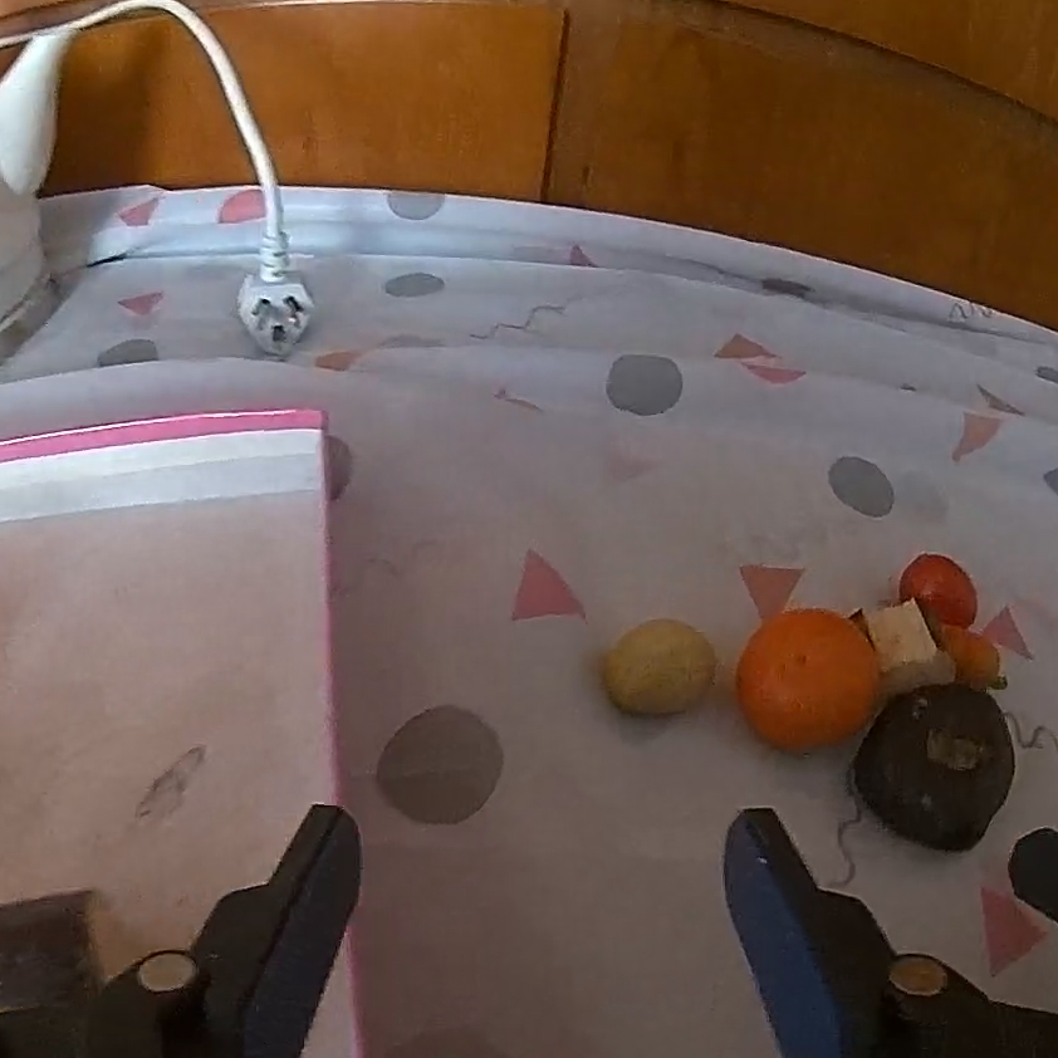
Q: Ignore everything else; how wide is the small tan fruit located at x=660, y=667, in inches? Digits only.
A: 1.2
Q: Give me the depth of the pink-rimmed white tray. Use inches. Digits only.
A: 7.9
